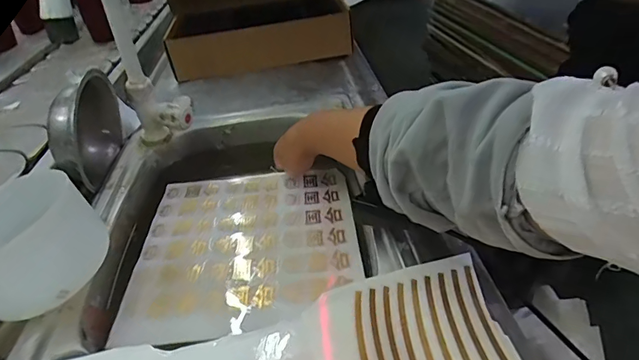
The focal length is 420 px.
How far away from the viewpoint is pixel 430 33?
2343 mm

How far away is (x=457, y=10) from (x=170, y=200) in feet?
6.40

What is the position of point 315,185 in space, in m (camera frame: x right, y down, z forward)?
(-0.006, 0.007, 0.603)

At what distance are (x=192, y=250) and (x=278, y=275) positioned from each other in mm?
114

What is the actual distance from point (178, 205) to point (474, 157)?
1.407 ft

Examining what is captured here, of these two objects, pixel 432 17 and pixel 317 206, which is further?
pixel 432 17

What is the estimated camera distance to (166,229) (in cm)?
53.3

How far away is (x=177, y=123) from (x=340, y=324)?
39.8 centimetres

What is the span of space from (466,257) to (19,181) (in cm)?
40.9

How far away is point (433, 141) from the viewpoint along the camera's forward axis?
11.52 inches

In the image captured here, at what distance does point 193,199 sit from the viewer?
1.915 feet

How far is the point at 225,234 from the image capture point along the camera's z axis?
523mm

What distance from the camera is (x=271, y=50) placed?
0.89 meters

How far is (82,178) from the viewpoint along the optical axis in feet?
1.74

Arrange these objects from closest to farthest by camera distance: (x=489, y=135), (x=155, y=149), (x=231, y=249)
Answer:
(x=489, y=135) → (x=231, y=249) → (x=155, y=149)

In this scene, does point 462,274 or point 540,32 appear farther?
point 540,32

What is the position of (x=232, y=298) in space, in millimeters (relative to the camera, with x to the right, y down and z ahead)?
(-90, 123, 438)

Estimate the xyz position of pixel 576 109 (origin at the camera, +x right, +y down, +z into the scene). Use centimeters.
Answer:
(13.9, -3.8, 22.9)

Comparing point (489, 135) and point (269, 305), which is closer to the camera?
point (489, 135)

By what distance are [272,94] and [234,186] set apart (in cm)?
21.3

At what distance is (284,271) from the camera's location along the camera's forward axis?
1.531 ft

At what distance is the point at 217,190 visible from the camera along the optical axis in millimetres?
600

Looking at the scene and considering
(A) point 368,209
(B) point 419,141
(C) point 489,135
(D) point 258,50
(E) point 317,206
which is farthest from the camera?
(D) point 258,50
